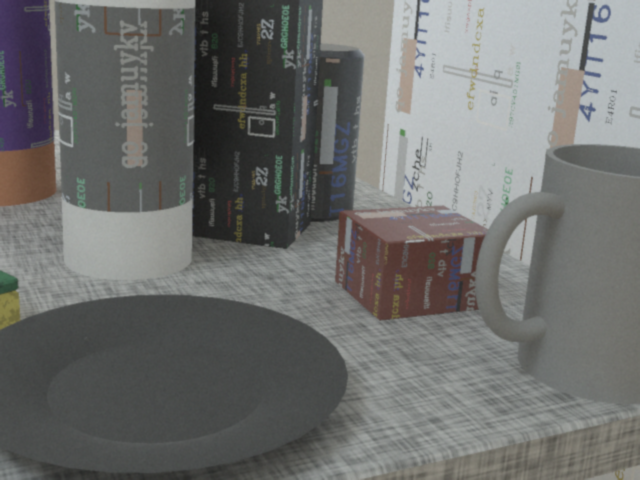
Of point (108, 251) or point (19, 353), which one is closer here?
point (19, 353)

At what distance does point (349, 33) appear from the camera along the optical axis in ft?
9.098

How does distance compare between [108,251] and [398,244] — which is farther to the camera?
[108,251]

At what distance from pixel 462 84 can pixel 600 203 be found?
1.870ft

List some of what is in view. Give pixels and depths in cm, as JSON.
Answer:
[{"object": "box", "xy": [409, 260], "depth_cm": 44.0}, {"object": "mug", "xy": [575, 274], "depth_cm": 36.5}]

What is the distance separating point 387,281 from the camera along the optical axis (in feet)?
1.441

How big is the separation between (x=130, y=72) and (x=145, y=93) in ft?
0.044

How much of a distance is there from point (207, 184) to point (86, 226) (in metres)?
0.099

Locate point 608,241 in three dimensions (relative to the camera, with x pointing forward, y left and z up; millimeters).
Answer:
(354, -121, -1)

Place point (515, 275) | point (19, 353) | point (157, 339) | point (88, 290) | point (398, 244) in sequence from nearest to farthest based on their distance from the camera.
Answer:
point (19, 353) → point (157, 339) → point (398, 244) → point (88, 290) → point (515, 275)

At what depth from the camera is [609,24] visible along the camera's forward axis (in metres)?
0.706

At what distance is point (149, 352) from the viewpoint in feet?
1.264

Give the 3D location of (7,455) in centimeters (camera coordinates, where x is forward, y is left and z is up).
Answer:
(30.7, 11.3, -7.8)

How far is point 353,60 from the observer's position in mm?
584

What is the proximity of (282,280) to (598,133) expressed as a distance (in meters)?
0.369

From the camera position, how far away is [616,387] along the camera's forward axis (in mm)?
370

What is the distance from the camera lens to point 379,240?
438 mm

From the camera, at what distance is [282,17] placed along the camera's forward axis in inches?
19.97
